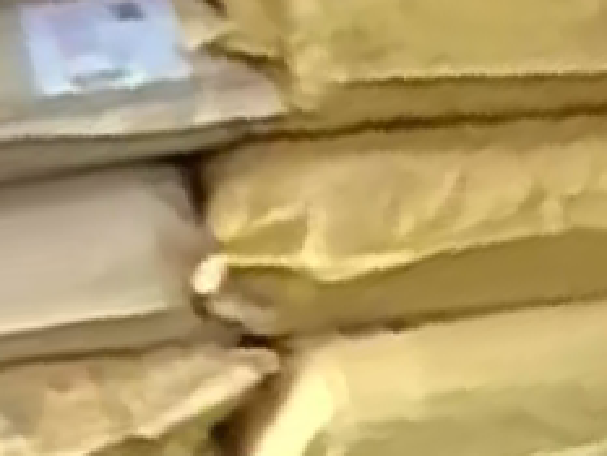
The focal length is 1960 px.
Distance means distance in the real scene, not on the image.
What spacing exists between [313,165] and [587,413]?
28.2cm

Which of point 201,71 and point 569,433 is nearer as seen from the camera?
point 201,71

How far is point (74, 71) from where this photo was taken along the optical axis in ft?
4.324

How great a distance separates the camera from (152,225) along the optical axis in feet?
4.533

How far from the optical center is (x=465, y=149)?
4.752ft

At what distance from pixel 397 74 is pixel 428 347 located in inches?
7.87

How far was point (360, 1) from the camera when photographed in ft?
4.471

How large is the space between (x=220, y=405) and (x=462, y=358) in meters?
0.180

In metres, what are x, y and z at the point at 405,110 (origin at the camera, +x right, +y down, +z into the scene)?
(0.074, -0.085, 1.429)

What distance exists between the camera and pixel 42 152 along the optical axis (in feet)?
4.455

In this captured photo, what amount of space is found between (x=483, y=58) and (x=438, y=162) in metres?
0.089

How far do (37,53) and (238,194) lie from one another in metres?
0.170

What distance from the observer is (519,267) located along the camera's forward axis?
1.470 metres

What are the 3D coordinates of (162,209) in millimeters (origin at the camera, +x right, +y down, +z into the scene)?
(-98, -12, 1386)

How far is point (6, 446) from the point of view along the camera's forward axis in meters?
1.392

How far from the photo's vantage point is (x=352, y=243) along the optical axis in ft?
4.643

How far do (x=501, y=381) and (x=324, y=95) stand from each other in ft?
0.821

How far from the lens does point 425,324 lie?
141.0cm

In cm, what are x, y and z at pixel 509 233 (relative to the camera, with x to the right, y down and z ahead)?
(15.4, 0.4, 146.2)
